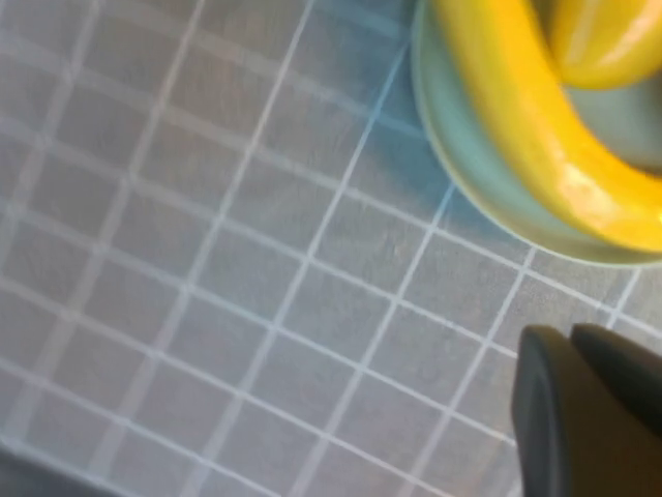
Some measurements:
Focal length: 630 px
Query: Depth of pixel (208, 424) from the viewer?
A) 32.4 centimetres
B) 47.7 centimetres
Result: A
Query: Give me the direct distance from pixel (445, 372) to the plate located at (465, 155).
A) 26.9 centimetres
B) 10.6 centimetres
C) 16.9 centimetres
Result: B
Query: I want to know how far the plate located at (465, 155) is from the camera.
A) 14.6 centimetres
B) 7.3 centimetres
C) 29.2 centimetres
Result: C
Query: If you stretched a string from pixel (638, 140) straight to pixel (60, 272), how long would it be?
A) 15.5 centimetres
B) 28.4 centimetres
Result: B
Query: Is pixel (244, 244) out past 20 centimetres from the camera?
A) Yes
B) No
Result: A
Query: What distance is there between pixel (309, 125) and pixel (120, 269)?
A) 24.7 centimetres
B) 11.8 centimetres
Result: B
